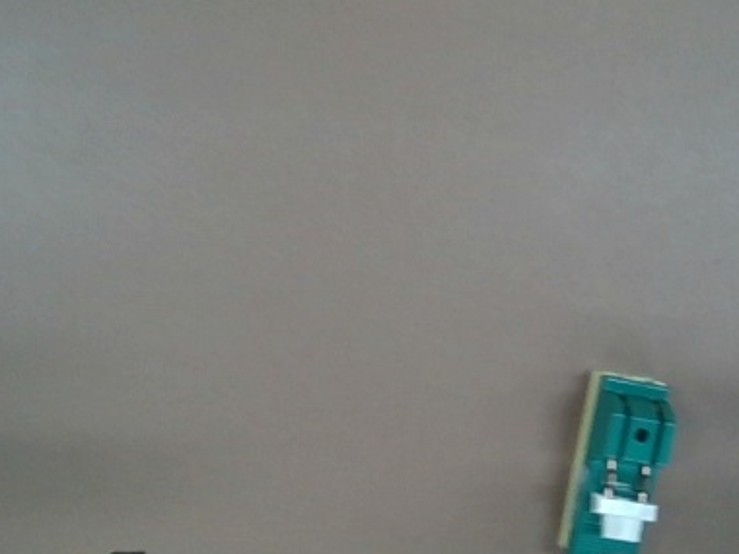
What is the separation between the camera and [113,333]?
1.565 ft

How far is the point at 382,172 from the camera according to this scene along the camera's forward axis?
477 mm

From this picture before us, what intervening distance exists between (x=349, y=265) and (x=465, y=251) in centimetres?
7.5

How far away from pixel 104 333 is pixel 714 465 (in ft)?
1.342

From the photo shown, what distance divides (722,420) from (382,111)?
0.305 m

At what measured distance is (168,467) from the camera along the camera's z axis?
481 millimetres

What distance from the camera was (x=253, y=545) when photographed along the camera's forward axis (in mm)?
484

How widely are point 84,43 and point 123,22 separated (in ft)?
0.087

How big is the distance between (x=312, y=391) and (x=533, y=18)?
27.4cm

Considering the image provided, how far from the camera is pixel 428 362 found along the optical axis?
48.3cm

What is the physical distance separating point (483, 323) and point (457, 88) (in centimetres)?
14.9

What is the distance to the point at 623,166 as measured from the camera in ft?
1.578

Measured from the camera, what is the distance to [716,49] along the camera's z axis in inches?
18.87

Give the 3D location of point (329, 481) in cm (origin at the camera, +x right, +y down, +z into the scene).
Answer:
(-2.5, 13.2, 48.4)

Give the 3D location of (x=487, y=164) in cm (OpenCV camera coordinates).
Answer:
(7.5, -7.1, 47.9)

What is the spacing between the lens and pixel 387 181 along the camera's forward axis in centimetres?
47.8

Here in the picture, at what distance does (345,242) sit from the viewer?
1.570 ft

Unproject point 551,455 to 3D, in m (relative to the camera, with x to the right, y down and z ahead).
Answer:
(0.120, 0.119, 0.487)
